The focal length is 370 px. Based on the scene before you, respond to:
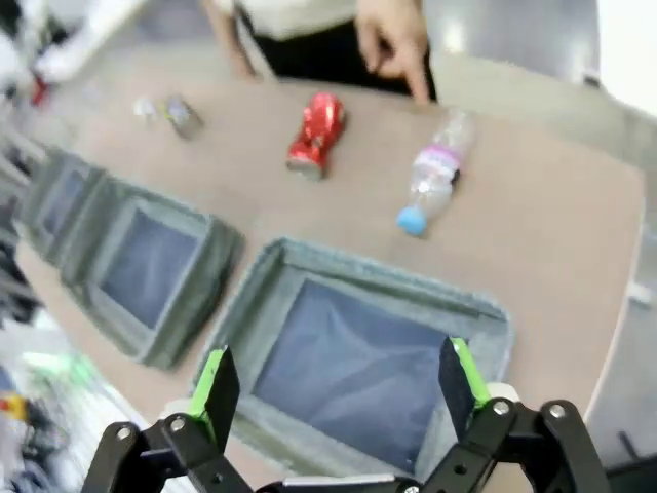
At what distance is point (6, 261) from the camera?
69.48 inches

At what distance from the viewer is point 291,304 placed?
1.477 feet

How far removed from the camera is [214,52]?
215.0 centimetres

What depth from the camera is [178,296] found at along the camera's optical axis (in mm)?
430

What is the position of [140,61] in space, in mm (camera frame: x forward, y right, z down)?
(2521, -1530, -1599)

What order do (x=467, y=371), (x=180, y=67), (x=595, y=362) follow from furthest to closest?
1. (x=180, y=67)
2. (x=595, y=362)
3. (x=467, y=371)

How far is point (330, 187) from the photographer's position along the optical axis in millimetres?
505

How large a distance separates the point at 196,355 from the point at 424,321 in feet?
0.987

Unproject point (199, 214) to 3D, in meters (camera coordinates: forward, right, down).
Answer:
(0.463, -0.163, -0.054)

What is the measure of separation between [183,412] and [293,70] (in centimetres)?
70.1

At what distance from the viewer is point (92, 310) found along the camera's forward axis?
0.532m

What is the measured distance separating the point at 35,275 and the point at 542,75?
6.760ft

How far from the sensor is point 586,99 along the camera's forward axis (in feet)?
4.312

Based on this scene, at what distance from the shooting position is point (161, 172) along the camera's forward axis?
2.102 ft

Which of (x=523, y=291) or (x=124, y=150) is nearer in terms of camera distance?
(x=523, y=291)

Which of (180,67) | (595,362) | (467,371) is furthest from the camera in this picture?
(180,67)

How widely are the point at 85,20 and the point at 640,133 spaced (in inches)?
181.67

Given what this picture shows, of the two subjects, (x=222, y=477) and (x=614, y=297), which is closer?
(x=222, y=477)

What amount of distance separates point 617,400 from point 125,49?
4153 mm

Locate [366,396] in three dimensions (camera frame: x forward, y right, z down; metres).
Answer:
(0.387, 0.044, 0.153)

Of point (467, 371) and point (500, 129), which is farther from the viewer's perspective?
point (500, 129)

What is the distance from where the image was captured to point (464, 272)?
1.338ft

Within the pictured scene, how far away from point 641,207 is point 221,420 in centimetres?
50.9
